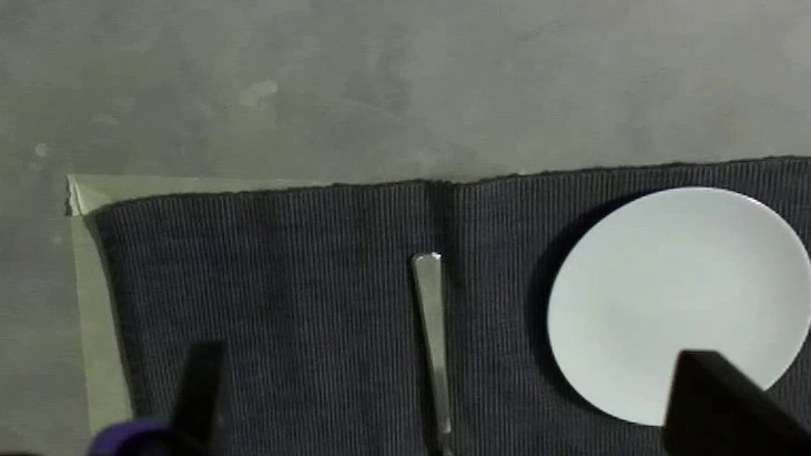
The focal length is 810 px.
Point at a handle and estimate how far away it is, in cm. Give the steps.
Pixel: (424, 261)
Opposite edges: (425, 254), (447, 453)
Size in pixels = √((447 - 425)² + (453 - 254)²) = 200 px
True size ≈ 12.3 cm
Depth = focal length · true size / size in pixels = 810 · 12.3 / 200 = 49.8 cm
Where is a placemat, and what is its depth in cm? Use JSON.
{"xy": [256, 270], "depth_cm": 47.3}
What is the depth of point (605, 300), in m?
0.45
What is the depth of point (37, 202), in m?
0.47
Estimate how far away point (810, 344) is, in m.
0.46
